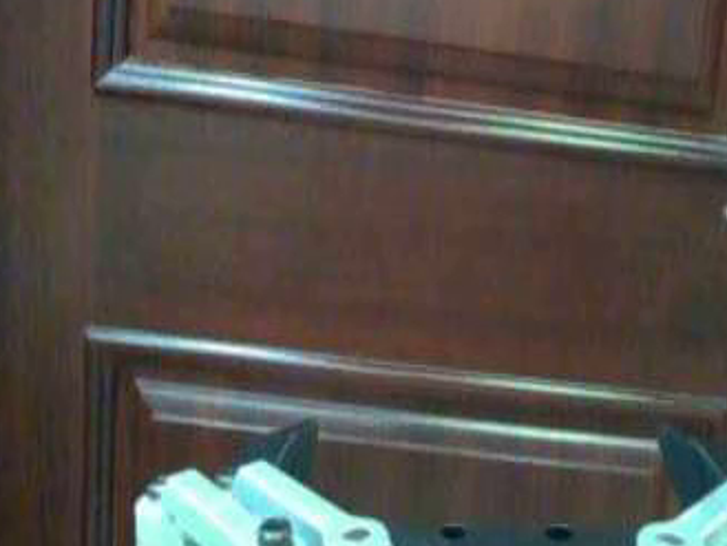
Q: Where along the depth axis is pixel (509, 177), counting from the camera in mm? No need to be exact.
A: 462
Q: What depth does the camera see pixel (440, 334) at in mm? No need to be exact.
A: 482
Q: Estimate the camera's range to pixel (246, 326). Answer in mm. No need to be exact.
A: 493
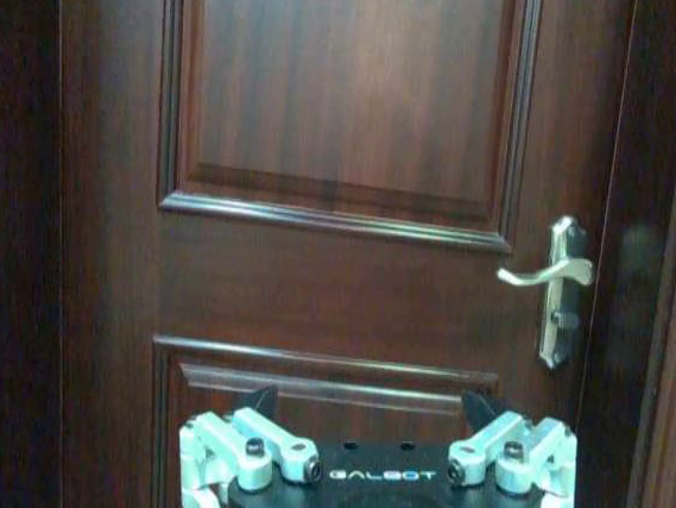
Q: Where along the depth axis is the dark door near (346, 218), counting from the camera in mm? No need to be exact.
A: 469
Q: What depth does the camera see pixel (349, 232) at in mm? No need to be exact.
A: 470
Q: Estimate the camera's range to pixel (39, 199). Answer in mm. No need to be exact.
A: 432
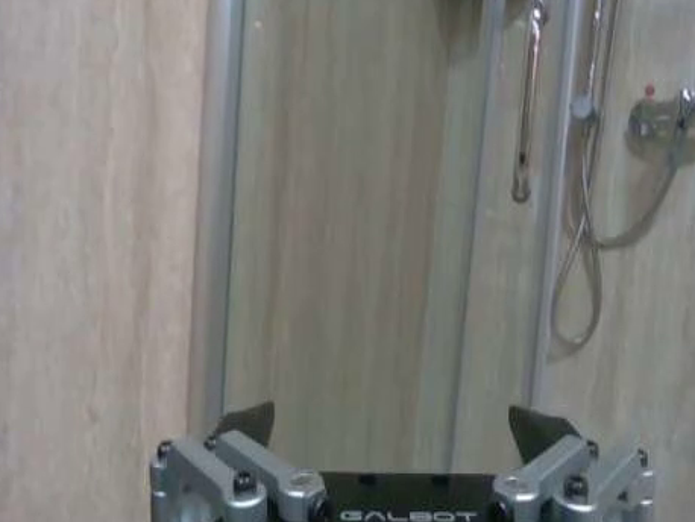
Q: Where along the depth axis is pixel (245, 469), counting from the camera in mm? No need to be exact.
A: 143
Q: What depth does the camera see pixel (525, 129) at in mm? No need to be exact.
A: 504
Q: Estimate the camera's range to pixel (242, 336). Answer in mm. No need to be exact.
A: 774
